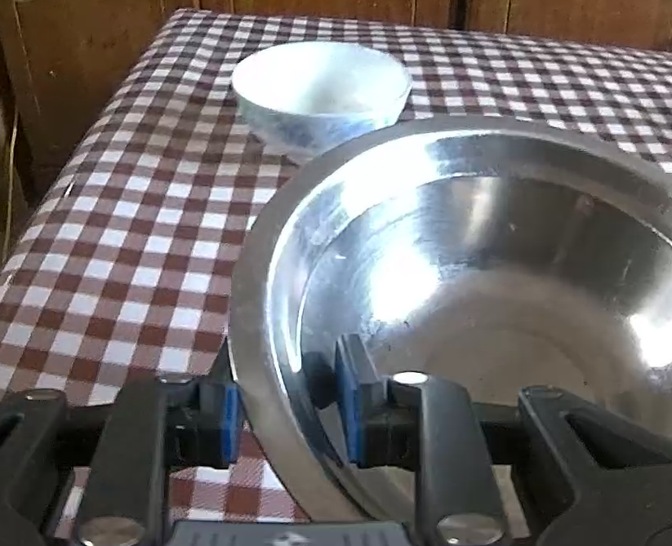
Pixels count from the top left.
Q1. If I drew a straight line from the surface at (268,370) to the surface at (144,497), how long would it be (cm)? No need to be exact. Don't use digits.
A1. Five centimetres

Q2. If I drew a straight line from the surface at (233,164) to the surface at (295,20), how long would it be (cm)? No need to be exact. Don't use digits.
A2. Thirty-two centimetres

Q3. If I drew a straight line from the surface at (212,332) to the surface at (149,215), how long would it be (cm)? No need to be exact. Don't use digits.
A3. Eleven centimetres

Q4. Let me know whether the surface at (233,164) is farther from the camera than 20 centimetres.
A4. Yep

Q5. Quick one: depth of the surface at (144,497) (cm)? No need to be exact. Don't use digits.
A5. Seven centimetres

